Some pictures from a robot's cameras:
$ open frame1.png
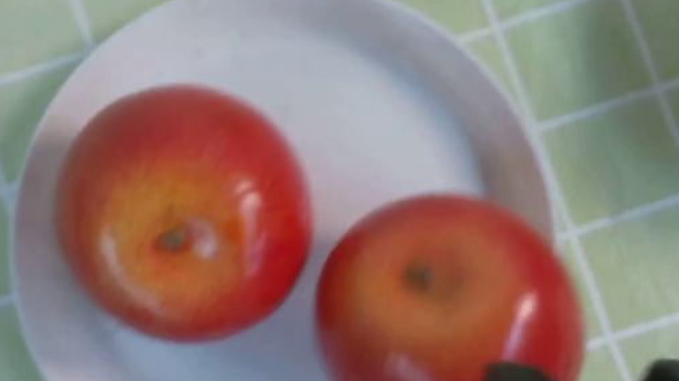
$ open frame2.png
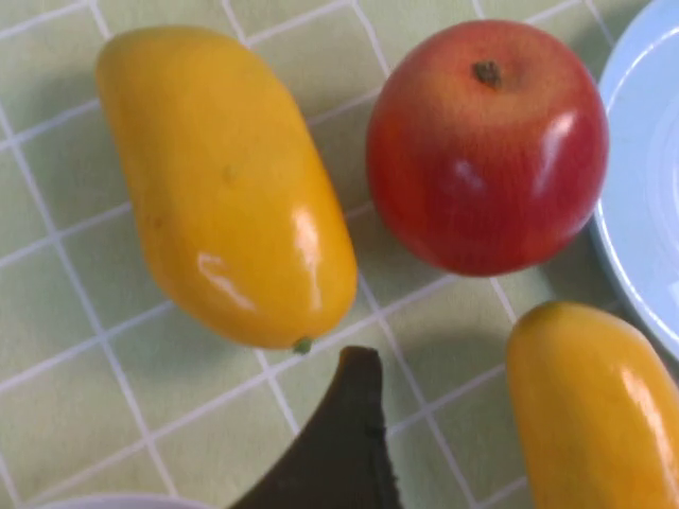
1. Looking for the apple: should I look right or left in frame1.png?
Left.
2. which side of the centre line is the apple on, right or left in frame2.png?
Right.
